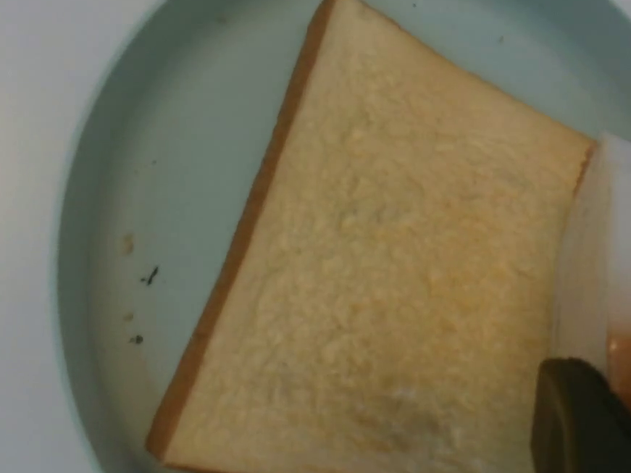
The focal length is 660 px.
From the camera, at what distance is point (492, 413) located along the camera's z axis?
15.5 cm

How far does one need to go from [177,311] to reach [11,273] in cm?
3.7

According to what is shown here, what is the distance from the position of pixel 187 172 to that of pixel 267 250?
0.095ft

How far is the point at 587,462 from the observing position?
0.082 meters

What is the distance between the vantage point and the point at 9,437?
0.144 m

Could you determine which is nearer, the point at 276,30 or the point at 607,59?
the point at 276,30

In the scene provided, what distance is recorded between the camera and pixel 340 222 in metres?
0.154

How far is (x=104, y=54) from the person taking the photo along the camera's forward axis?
0.162 meters

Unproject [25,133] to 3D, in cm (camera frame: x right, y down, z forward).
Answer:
(-6.6, -2.4, 15.5)

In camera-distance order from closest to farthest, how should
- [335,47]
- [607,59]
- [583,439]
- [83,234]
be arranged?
[583,439], [83,234], [335,47], [607,59]

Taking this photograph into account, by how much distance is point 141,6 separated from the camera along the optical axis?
6.55 inches

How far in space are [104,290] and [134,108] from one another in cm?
4.2

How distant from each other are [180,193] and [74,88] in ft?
0.116

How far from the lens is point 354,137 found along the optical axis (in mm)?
159

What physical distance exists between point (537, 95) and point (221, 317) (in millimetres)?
118

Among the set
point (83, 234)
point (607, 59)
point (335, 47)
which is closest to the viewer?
point (83, 234)

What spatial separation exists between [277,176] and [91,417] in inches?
2.52

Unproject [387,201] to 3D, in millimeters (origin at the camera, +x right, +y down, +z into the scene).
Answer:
(18, -8, 159)

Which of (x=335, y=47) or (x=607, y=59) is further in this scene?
(x=607, y=59)

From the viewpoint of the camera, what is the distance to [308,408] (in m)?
0.145

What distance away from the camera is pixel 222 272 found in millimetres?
151

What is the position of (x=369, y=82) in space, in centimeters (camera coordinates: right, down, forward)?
(1.4, -3.8, 16.4)

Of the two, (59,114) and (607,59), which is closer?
(59,114)
